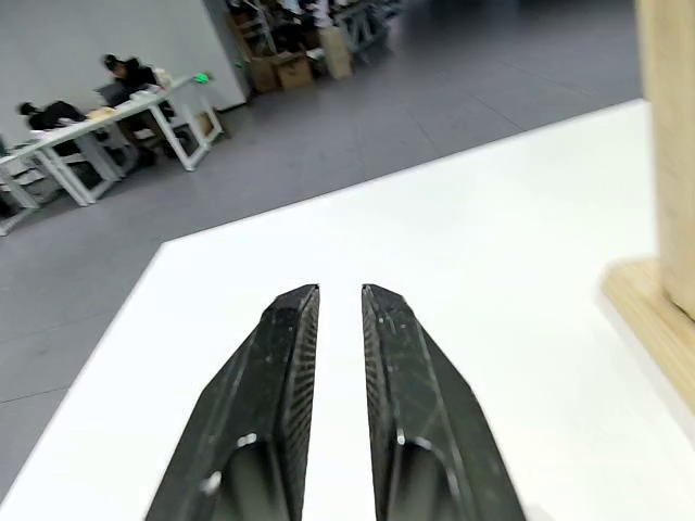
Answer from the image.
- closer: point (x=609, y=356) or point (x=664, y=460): point (x=664, y=460)
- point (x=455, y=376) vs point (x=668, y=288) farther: point (x=668, y=288)
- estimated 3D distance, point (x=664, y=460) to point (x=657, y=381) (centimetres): 4.9
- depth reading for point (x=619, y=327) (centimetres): 23.5
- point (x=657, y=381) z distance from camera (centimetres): 20.3
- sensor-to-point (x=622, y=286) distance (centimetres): 24.6
